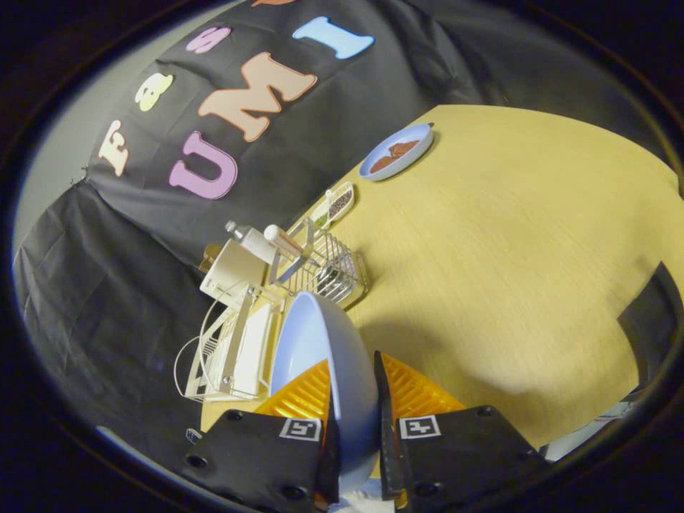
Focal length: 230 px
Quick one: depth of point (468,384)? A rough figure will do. 123 mm
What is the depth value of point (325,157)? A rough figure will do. 801 mm
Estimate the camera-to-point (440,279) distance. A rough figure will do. 210 mm
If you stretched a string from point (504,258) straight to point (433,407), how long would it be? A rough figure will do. 157 mm
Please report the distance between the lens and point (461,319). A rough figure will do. 165 mm
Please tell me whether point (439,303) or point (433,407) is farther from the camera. point (439,303)
